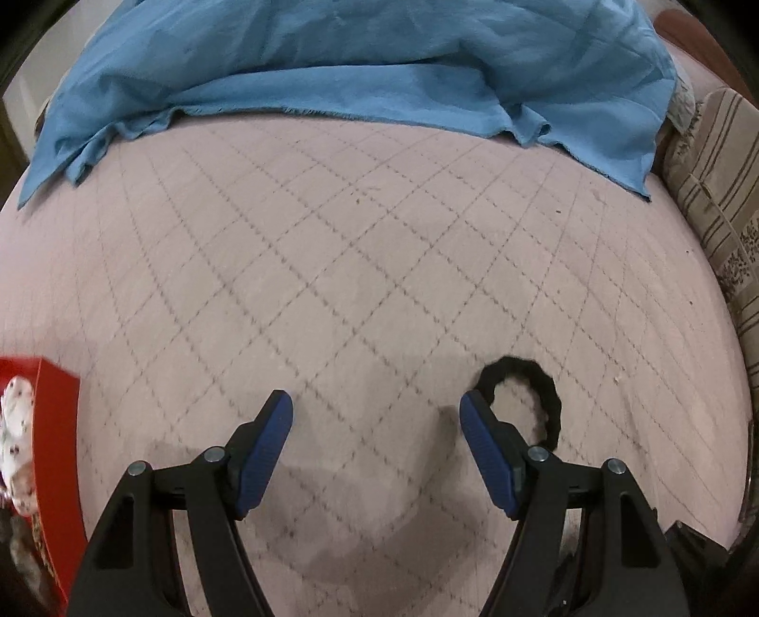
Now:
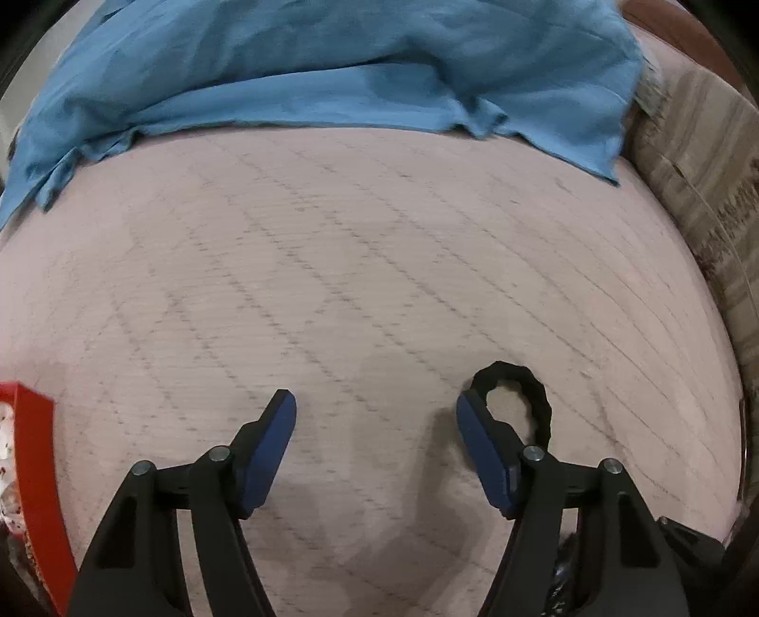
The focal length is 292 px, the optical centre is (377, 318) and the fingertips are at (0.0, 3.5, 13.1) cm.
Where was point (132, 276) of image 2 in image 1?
[167, 257]
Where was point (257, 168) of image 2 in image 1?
[308, 156]
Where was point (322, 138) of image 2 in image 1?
[373, 132]
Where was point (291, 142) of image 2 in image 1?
[341, 133]
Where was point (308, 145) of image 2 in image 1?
[358, 138]
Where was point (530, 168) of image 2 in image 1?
[569, 178]
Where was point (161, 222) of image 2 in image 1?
[201, 204]
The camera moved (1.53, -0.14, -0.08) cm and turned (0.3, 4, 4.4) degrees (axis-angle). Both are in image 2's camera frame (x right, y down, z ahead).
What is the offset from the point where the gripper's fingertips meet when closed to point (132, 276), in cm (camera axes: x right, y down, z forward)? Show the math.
In image 1: (167, 257)
Lens distortion: too large to triangulate
Depth: about 13.7 cm
Right of the camera: about -15.8 cm
Down from the camera: about -2.6 cm
From the fingertips = (right, down, depth) - fingertips = (-15.8, -2.6, 13.7) - (0.0, 3.5, 13.1) = (-15.8, -6.1, 0.6) cm
Between the fingers? no
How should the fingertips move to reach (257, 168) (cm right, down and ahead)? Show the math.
In image 1: (308, 156)
Lens distortion: too large to triangulate
Depth: about 18.9 cm
Right of the camera: about -9.1 cm
Down from the camera: about -11.5 cm
From the fingertips = (right, down, depth) - fingertips = (-9.1, -11.5, 18.9) - (0.0, 3.5, 13.1) = (-9.1, -15.0, 5.8) cm
Between the fingers? no
